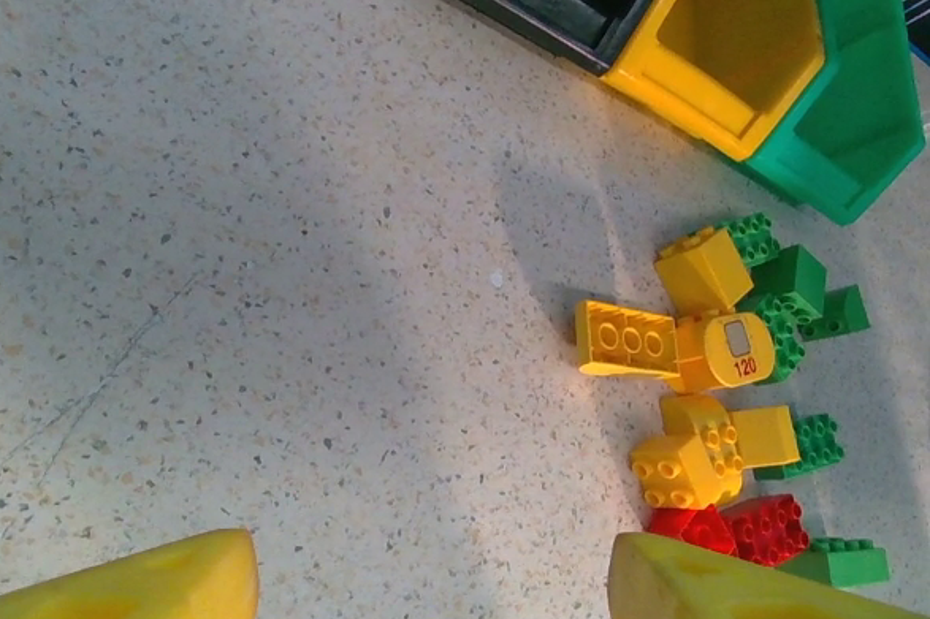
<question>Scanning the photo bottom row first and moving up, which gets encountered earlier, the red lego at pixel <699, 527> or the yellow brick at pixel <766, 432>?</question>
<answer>the red lego</answer>
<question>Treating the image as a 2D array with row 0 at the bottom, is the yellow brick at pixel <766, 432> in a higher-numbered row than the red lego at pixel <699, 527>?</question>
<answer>yes</answer>
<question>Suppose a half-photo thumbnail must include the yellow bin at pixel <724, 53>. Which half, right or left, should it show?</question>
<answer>right</answer>
